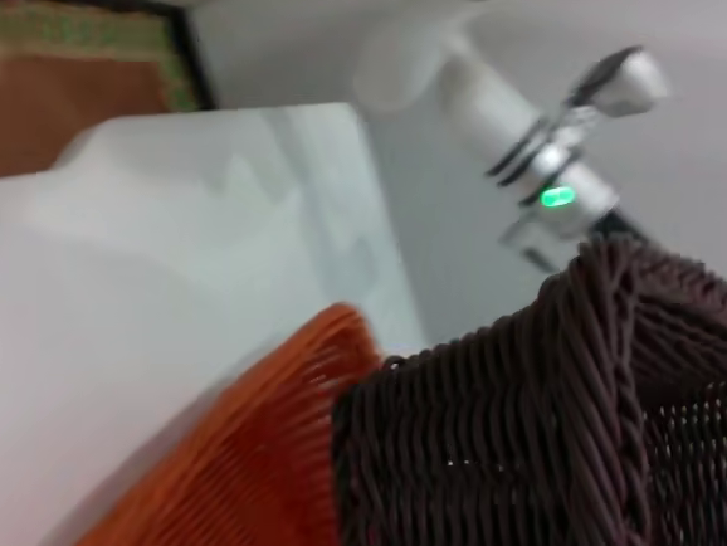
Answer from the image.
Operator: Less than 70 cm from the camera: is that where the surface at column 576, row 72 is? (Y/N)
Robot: N.
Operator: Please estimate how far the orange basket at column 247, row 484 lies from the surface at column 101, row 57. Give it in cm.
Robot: About 137.1 cm.
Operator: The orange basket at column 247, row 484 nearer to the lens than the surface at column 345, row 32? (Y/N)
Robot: Y.
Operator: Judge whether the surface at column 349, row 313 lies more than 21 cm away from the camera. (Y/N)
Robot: Y.
